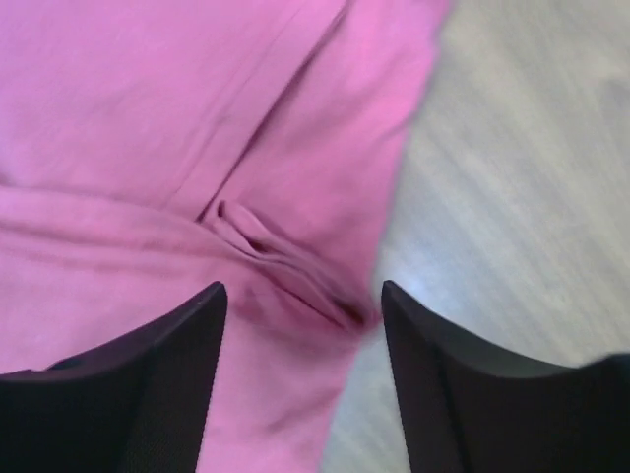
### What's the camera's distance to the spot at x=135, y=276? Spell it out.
Seven inches

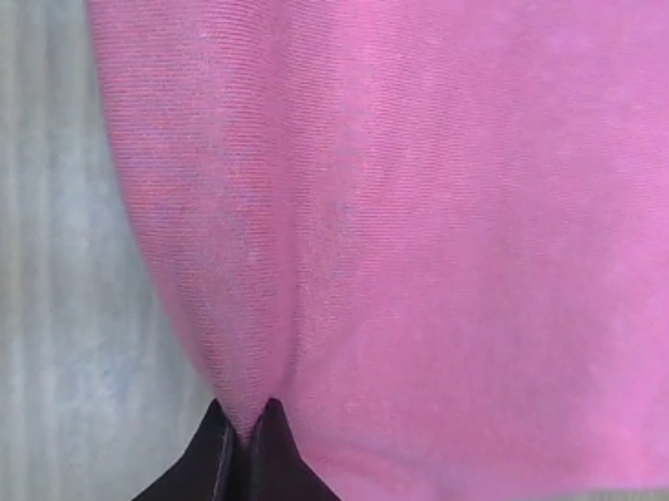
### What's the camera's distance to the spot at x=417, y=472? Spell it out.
Seven inches

